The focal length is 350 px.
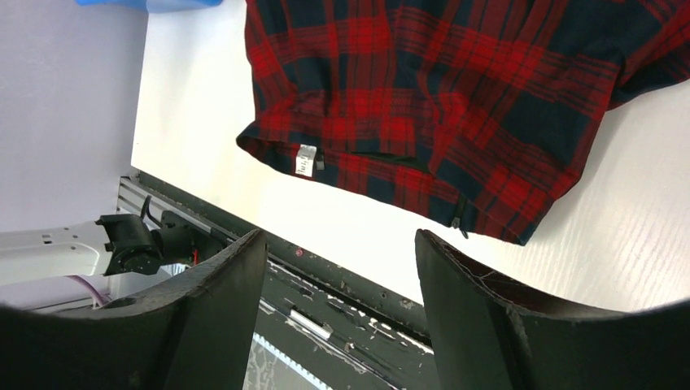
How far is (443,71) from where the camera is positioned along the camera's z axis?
0.313 metres

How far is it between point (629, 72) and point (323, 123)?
0.957 feet

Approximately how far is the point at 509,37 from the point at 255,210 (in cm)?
39.6

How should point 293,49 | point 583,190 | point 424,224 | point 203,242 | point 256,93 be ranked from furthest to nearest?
point 203,242
point 256,93
point 293,49
point 424,224
point 583,190

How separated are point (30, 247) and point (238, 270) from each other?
491mm

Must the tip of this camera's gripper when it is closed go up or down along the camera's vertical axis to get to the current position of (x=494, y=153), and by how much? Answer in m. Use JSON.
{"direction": "up", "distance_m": 0.053}

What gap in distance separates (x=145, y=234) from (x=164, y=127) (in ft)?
0.826

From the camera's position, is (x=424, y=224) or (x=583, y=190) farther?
(x=424, y=224)

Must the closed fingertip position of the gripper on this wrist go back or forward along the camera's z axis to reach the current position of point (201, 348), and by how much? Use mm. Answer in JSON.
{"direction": "back", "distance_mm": 68}

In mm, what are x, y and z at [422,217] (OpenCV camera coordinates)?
(85, 23, 377)

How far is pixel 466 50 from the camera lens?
1.054 feet

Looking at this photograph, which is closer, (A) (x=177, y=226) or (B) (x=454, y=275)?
(B) (x=454, y=275)

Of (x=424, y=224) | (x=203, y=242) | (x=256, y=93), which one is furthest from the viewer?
(x=203, y=242)

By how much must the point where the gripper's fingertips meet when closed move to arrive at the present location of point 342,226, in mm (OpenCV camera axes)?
(0, 21, 290)

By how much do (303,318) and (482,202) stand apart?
0.299 meters

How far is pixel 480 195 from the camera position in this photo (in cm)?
28.4

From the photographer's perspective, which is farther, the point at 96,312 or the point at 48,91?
the point at 48,91

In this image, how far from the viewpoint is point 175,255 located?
57.5cm

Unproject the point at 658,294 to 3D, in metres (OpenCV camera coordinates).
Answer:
(0.239, 0.075, 0.265)

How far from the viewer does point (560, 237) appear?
0.990 feet

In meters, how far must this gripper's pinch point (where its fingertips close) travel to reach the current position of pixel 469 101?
0.205

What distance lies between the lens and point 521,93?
0.305 m

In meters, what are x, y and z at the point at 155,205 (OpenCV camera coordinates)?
(-0.377, 0.019, 0.704)

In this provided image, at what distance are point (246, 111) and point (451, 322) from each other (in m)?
0.507

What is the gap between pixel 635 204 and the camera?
0.272 m

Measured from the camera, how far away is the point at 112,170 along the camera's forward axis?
77.4cm

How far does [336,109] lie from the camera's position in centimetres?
42.8
